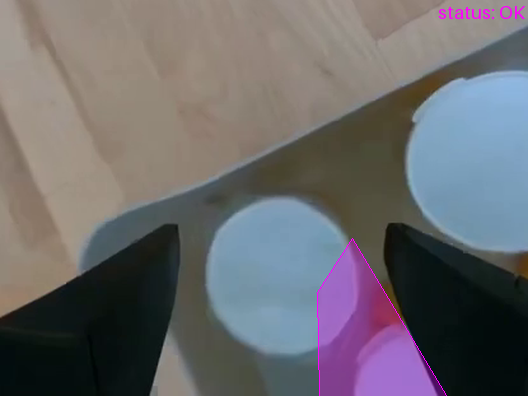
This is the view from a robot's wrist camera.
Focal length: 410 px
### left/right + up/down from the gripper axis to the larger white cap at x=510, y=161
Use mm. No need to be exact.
right: 55 millimetres, up: 23 millimetres

